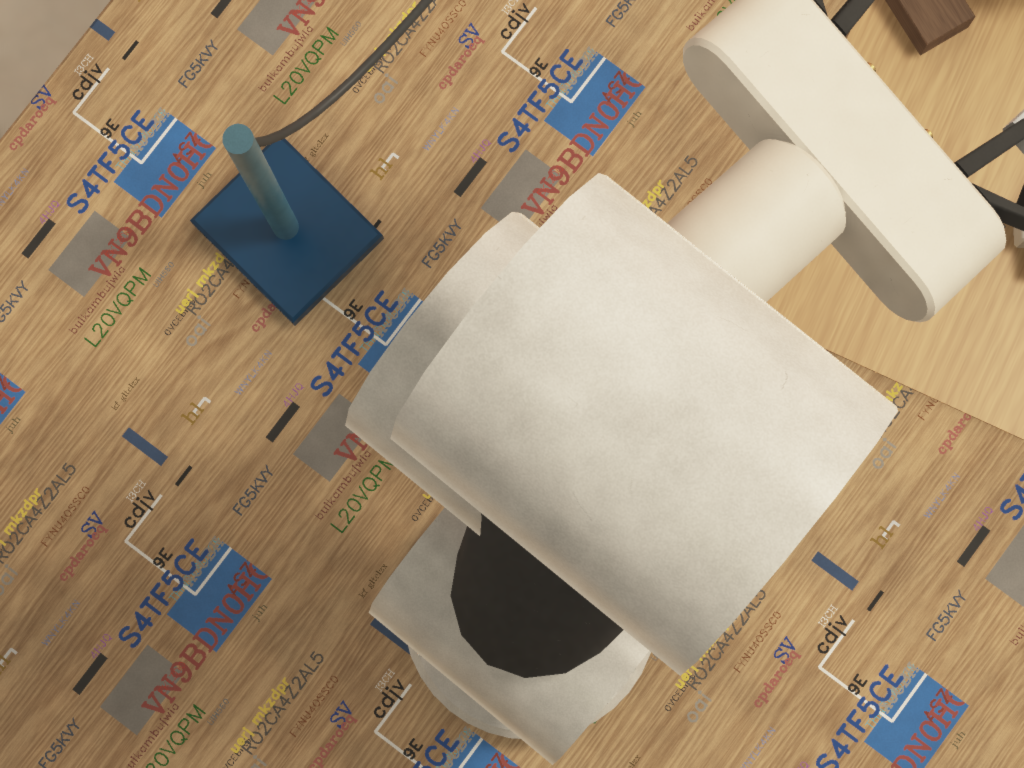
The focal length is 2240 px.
the spot at pixel 298,208 depth from viewpoint:
1221 mm.
the spot at pixel 778,296 distance to camera:
1226 mm.
depth reading for the spot at pixel 888,103:
862 mm.
the spot at pixel 555,14 depth (from camera):
1249 mm.
depth reading for the spot at pixel 582,608:
772 mm.
the spot at pixel 376,398 camera depth:
789 mm.
